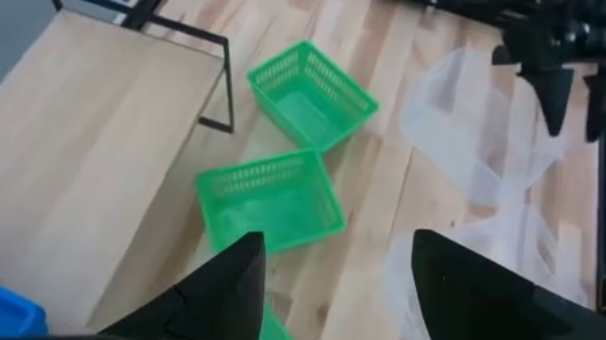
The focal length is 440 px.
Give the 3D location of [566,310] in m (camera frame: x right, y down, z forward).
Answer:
(0.039, 0.021, 0.065)

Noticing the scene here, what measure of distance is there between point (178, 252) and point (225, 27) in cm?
37.1

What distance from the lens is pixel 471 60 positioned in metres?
0.73

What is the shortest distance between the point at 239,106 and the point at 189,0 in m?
0.23

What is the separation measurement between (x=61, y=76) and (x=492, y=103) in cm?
60.0

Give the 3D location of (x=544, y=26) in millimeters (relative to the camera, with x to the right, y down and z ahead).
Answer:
(214, -127, 390)

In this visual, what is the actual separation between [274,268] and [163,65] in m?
0.27

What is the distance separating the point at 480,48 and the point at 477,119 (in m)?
0.15

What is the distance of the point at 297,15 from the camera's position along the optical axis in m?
0.73

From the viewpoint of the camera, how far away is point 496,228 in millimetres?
591

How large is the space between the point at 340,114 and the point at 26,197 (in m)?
0.41

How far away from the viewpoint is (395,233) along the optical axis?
569 mm

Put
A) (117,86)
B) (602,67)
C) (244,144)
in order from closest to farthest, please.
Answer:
1. (602,67)
2. (117,86)
3. (244,144)

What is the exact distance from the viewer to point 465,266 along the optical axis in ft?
0.27

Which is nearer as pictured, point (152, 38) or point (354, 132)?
point (152, 38)

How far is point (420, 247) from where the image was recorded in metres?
0.10

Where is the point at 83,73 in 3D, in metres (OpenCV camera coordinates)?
(-0.227, -0.099, 0.450)

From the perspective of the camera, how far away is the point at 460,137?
655 mm

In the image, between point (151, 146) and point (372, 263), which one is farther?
point (372, 263)

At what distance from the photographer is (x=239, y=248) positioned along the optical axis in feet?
0.31

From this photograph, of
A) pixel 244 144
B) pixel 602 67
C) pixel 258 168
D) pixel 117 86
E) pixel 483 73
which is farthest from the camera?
pixel 483 73

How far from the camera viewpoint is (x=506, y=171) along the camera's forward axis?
637 millimetres
